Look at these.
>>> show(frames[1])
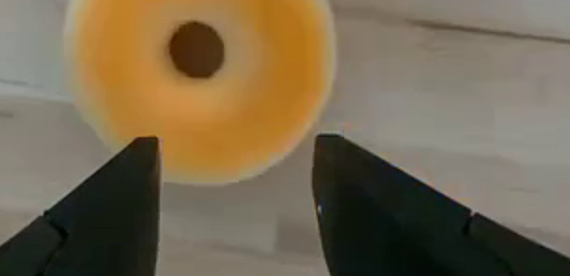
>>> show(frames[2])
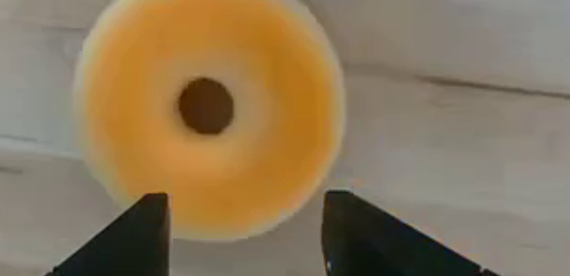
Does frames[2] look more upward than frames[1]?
yes

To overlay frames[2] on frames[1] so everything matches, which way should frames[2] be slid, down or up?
up

